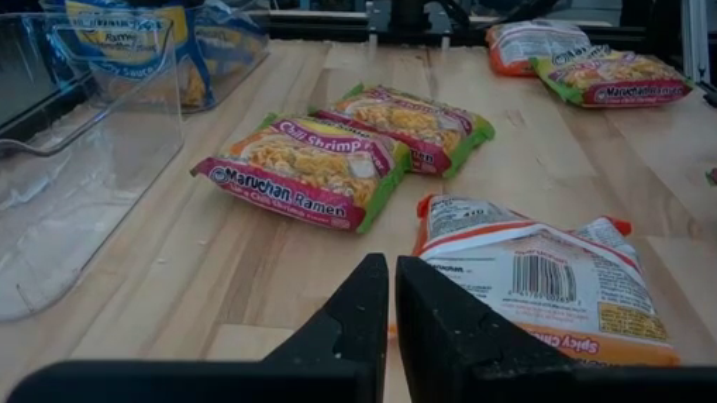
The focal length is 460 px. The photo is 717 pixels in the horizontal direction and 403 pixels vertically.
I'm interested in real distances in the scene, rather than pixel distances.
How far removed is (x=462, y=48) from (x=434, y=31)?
5.0cm

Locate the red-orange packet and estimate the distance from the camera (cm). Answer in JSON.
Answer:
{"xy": [544, 279], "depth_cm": 22.9}

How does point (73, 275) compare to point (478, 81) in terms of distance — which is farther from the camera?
point (478, 81)

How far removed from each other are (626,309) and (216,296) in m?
0.22

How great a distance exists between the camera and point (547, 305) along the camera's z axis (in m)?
0.22

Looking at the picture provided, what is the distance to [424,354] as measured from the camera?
0.265 feet

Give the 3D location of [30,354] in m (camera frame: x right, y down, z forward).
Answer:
(-0.174, 0.081, 0.240)

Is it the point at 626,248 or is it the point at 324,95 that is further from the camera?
the point at 324,95

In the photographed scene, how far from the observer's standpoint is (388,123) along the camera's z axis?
0.39 meters

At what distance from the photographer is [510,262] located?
0.777ft

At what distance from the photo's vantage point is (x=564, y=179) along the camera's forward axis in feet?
1.27

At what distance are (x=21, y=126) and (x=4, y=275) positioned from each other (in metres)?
0.22

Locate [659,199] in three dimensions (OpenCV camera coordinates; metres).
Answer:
(0.241, -0.002, 0.361)

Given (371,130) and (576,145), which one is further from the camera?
(576,145)

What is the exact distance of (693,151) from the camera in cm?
43.1

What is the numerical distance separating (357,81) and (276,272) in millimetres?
346

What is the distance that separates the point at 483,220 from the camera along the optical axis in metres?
0.27

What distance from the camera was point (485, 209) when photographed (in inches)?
11.04
